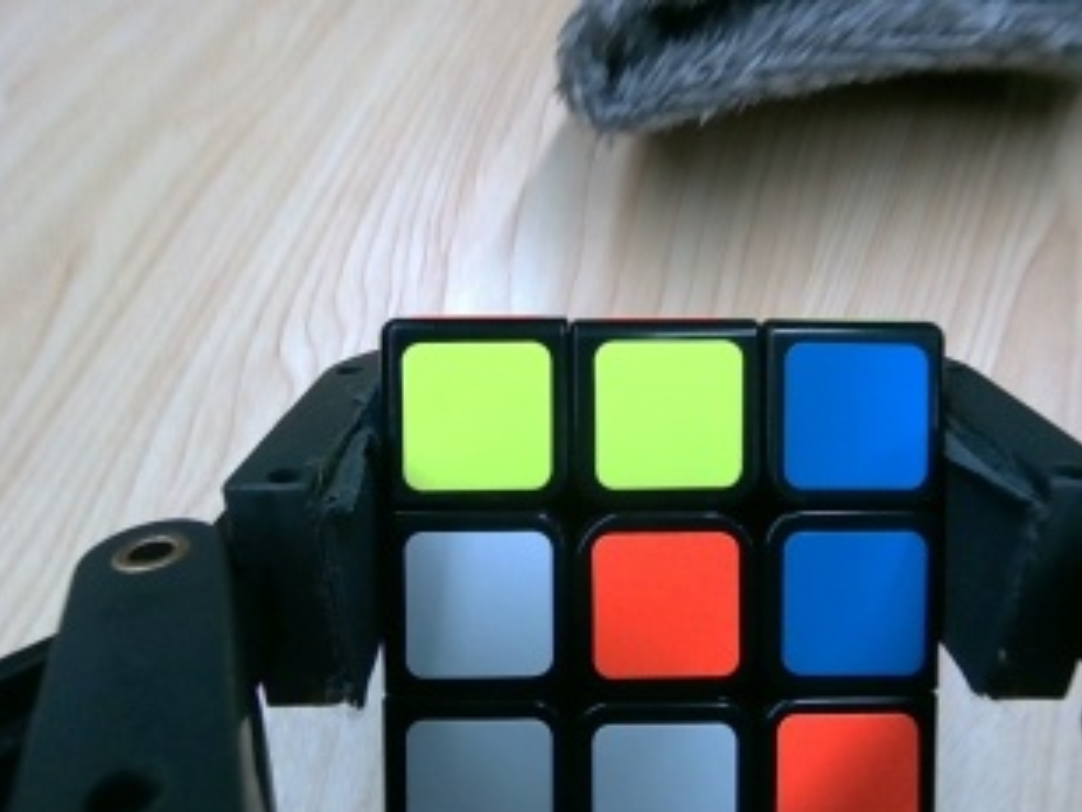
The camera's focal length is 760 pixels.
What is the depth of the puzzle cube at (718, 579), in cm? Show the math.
Physical size ≈ 6.0 cm
Edge pixels: (386, 579), (936, 579)
Size in the image = 936 - 386 = 550 px
Depth = focal length × physical size / size in the image = 760 × 6.0 / 550 = 8.3 cm
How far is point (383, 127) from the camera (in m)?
0.208
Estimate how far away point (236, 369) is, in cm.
17.6
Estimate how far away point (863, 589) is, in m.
0.082
